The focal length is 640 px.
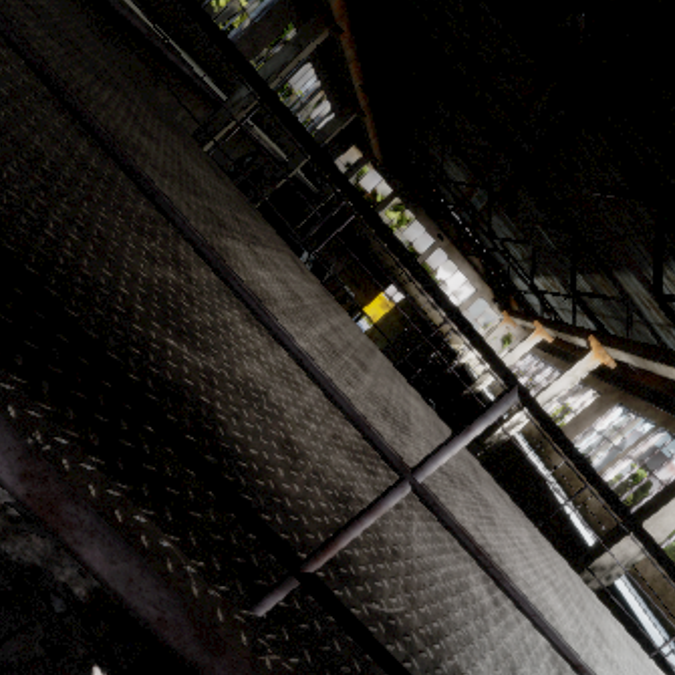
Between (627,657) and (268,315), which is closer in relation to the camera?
(268,315)

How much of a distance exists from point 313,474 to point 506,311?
127ft

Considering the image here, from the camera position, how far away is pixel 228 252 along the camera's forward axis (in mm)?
3615

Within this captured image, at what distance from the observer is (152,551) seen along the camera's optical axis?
3.94 ft

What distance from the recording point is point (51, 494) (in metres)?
1.33

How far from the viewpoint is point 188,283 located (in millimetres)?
2551

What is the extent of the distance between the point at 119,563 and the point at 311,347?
2.28m

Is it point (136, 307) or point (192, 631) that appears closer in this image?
point (192, 631)

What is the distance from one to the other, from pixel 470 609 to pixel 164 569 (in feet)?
5.03

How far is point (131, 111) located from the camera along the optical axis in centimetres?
442

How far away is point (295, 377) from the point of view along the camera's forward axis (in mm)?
2792

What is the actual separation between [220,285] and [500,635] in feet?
6.18

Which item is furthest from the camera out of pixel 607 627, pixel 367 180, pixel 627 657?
pixel 367 180

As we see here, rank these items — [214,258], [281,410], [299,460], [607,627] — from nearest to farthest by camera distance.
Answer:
[214,258]
[299,460]
[281,410]
[607,627]

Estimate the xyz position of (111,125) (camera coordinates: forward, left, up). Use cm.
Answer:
(356, 112, 106)

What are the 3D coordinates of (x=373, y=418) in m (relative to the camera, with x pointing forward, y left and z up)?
(3.52, -0.21, -0.45)

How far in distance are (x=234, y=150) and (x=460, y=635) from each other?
30917 mm

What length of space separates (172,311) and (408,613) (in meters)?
1.19

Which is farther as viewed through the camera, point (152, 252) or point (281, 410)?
point (152, 252)

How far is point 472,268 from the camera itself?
1609 inches

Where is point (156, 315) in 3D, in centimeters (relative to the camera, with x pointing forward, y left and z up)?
(201, 53, 6)

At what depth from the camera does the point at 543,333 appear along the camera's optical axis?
27593 mm

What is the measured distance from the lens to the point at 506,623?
2.61 m
